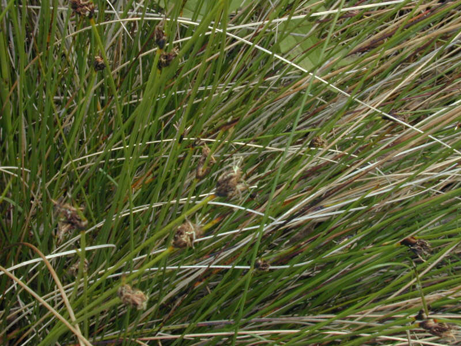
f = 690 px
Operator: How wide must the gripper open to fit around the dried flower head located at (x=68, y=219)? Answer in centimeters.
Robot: 1.0 cm
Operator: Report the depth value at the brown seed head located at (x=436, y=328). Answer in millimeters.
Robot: 324 mm
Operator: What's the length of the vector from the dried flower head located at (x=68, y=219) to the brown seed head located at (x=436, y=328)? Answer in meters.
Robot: 0.178 m
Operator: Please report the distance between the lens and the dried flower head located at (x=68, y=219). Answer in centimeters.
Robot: 26.7 cm
